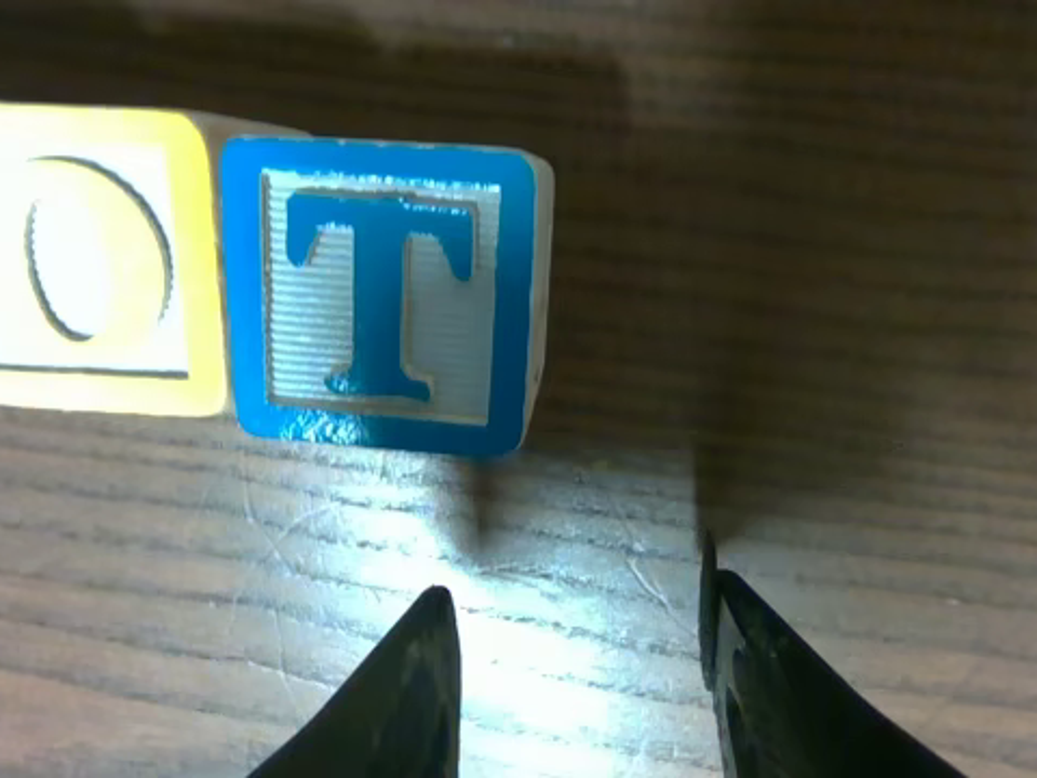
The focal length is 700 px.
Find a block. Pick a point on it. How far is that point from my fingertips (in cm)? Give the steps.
Where the fingertips would meet: at (564, 643), depth ≈ 9.5 cm
Block: at (383, 234), depth ≈ 6.6 cm
Forward = object depth - fingertip depth = 6.6 - 9.5 = -2.9 cm
Right of the fingertips ≈ -1.7 cm
Down from the fingertips ≈ -4.9 cm
Total distance = √(forward² + right² + down²) = √((-2.9)² + (-1.7)² + (-4.9)²) = 5.9 cm
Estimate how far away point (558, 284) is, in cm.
9.7
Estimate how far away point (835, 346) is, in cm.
9.8
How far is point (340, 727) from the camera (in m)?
0.062
